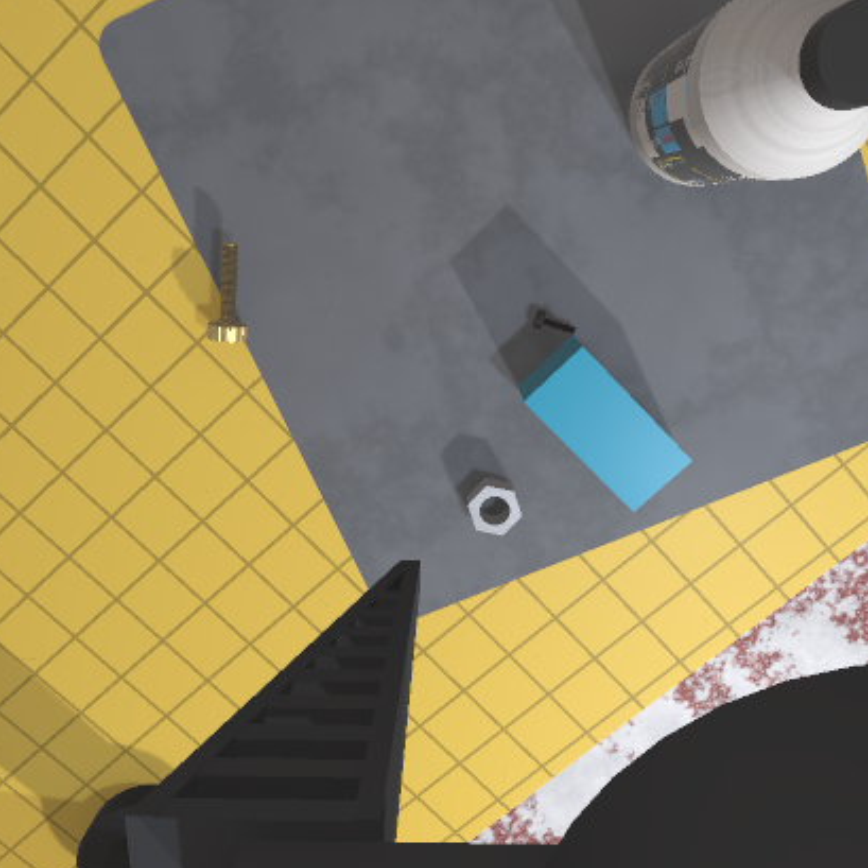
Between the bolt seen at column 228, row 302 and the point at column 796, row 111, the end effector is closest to the point at column 796, row 111.
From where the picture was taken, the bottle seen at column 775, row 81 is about 0.250m away.
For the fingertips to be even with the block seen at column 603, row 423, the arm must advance 0.243m.
